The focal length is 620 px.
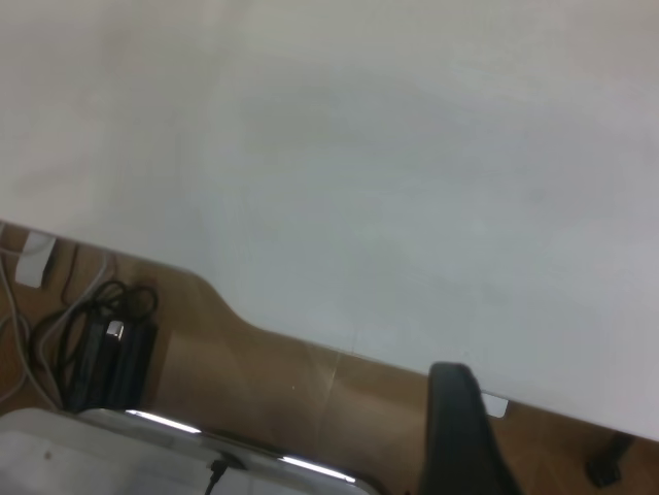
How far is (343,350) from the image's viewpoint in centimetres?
41.3

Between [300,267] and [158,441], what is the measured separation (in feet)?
1.877

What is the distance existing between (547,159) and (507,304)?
10.4 centimetres

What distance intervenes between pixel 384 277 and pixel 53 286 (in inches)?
51.24

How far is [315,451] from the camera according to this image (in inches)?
54.30

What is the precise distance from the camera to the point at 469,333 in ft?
1.331

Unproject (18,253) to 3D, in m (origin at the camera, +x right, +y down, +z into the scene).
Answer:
(-0.745, 0.001, 1.541)

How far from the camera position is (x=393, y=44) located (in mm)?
459

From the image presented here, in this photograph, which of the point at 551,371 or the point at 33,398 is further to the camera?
the point at 33,398

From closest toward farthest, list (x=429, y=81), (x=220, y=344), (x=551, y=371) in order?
(x=551, y=371)
(x=429, y=81)
(x=220, y=344)

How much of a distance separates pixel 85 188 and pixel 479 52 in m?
0.301

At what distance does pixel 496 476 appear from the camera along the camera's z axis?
0.087m

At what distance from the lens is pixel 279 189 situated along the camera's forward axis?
0.444 metres

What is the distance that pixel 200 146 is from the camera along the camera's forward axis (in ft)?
1.505

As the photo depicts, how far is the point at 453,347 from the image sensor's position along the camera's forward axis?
40.5cm

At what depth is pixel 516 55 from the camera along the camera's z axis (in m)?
0.446

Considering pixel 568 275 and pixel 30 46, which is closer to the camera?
pixel 568 275

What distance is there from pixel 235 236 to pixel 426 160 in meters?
0.144

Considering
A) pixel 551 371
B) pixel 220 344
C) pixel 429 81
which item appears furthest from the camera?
pixel 220 344

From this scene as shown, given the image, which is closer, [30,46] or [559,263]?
[559,263]

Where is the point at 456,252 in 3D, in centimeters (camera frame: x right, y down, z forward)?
(8.9, 0.0, 41.9)

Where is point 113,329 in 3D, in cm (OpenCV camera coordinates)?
(-46.8, 17.1, 140.4)

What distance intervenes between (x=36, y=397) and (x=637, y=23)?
144.2 centimetres
